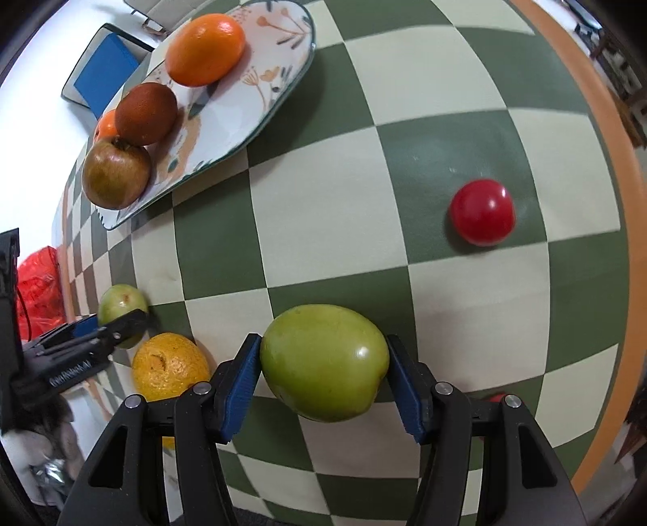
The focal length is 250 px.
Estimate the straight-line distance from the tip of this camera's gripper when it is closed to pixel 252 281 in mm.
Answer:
53

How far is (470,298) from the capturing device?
10.0 cm

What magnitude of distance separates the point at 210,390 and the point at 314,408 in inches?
1.52

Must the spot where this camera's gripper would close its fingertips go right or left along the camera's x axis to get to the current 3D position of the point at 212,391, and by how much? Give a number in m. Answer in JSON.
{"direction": "left", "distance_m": 0.038}

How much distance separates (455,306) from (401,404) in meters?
0.052

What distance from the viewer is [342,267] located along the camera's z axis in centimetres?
12.0

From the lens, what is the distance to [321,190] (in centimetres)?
11.9

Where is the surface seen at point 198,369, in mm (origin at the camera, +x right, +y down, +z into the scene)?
(-75, 58, 132)

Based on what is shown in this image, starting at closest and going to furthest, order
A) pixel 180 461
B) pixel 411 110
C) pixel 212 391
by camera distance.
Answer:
pixel 180 461, pixel 212 391, pixel 411 110

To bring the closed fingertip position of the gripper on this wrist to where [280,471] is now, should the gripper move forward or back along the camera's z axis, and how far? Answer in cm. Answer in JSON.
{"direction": "forward", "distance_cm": 2.4}

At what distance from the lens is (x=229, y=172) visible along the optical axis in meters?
0.138

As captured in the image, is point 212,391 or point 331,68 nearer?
point 212,391

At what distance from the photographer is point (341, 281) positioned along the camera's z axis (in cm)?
12.1

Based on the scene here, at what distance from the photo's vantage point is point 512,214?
7.8cm

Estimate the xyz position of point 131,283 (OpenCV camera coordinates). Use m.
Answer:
(-0.187, 0.008, 0.193)

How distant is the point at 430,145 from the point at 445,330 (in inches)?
3.47

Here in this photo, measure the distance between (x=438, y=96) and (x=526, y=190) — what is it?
63 millimetres

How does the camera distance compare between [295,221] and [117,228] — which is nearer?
[295,221]

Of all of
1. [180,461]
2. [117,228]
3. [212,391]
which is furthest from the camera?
[117,228]

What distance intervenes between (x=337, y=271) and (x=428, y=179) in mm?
62

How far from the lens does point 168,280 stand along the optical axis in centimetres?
16.7

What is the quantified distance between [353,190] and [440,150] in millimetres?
48

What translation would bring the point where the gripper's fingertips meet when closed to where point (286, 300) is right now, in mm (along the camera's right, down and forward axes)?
(-20, -23, 3)

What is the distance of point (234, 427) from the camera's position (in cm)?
6.7

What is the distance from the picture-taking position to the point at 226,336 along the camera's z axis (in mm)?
151

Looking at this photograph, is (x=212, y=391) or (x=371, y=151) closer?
(x=212, y=391)

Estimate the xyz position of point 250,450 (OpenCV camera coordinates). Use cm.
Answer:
(-5.8, 14.3, 16.1)
